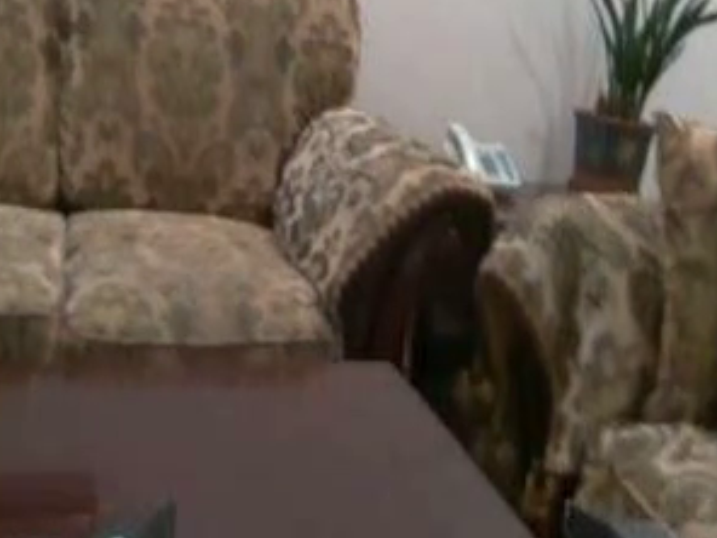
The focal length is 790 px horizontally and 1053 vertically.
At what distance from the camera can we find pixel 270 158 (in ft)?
6.73

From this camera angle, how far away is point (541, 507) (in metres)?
1.48

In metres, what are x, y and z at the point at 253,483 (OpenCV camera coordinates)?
(-0.118, 0.177, 0.862)

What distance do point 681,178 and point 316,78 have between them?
1012mm

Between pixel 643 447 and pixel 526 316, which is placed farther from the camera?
pixel 526 316

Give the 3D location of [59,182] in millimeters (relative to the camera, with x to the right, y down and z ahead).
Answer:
(-741, -159, 1902)

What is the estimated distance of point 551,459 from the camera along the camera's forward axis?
137.6 centimetres

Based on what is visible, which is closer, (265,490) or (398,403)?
(265,490)

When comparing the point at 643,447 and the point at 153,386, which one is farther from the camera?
the point at 643,447

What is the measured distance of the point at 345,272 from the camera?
1549 millimetres

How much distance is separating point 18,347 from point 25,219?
0.50 metres

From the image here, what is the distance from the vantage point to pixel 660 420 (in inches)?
52.98

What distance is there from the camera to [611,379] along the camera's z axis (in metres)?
1.36

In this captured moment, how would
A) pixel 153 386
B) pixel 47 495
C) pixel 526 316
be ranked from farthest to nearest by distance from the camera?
pixel 526 316, pixel 153 386, pixel 47 495

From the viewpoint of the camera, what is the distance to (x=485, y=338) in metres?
1.63

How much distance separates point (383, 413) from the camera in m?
1.05

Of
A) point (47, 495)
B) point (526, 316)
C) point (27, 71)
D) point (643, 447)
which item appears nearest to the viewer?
point (47, 495)

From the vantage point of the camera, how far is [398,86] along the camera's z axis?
8.343 ft

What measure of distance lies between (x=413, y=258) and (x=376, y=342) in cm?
14.9

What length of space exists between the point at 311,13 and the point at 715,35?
1.65 m

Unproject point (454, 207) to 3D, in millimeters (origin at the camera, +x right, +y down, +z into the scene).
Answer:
(189, -93, 1599)

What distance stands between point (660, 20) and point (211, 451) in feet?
6.79

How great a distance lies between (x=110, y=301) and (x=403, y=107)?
1339 mm
